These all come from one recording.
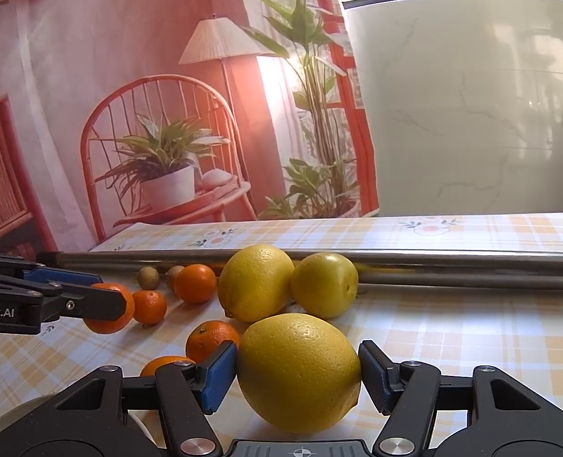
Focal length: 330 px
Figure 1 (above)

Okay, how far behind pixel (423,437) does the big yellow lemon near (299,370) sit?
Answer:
5.7 centimetres.
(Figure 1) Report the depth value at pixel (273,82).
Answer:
90.4 centimetres from the camera.
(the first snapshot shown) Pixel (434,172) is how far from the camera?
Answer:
Roughly 120.3 centimetres from the viewpoint.
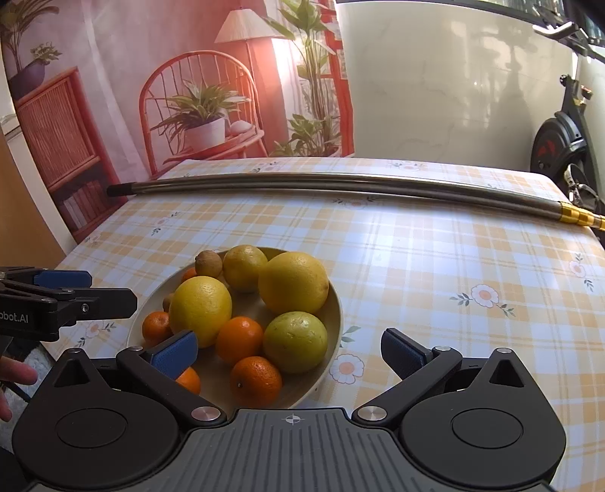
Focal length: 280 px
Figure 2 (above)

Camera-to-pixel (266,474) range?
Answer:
Roughly 4.1 centimetres.
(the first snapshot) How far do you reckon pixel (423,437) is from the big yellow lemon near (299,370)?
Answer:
About 6.1 centimetres, straight-line.
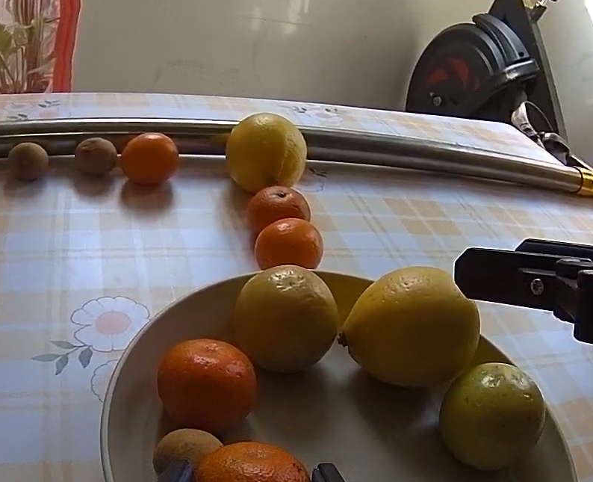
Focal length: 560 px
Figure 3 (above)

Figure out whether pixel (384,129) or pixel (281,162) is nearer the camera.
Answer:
It's pixel (281,162).
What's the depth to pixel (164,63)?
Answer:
142.9 centimetres from the camera.
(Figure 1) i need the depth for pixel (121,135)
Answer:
About 71.4 centimetres from the camera.
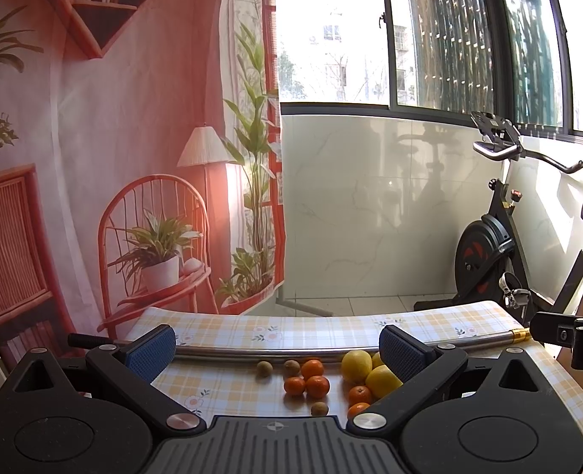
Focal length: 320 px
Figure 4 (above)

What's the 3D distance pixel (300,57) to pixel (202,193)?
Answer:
About 100.0 centimetres.
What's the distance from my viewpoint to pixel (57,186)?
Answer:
Roughly 55.3 centimetres from the viewpoint.
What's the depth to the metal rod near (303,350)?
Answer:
I'd say 54.4 centimetres.
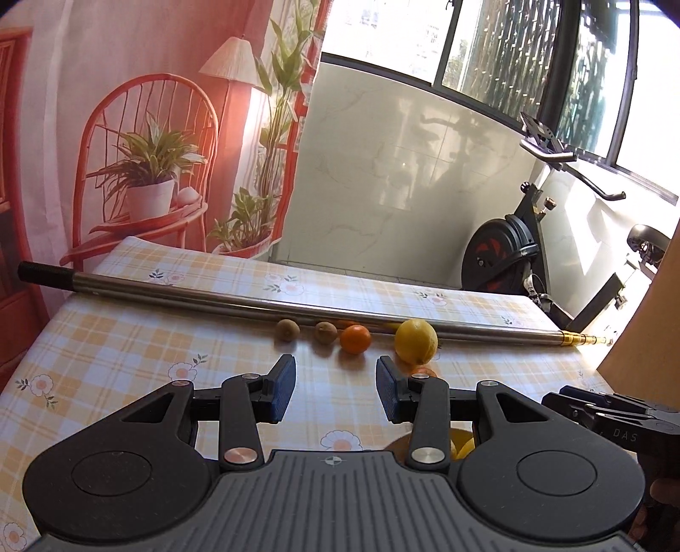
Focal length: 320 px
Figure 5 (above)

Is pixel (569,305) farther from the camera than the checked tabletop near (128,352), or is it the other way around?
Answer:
Pixel (569,305) is the farther one.
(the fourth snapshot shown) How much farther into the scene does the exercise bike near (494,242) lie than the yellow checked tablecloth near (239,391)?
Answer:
Around 71.7 centimetres, I think.
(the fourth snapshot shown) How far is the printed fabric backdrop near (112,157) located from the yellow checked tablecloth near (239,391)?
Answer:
Approximately 60.7 centimetres.
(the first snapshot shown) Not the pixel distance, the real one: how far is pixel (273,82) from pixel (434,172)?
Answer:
Around 70.4 centimetres, point to point.
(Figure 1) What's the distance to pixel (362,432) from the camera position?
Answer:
About 14.0 centimetres.
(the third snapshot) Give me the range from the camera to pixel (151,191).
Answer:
Its depth is about 36.5 centimetres.
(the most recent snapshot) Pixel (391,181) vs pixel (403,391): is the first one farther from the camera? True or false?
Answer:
True.
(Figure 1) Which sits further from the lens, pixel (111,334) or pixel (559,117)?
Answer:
Pixel (559,117), by depth.
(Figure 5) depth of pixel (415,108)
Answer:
Depth: 126.4 centimetres.
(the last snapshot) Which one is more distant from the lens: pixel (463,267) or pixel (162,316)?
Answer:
Pixel (463,267) sits farther back.
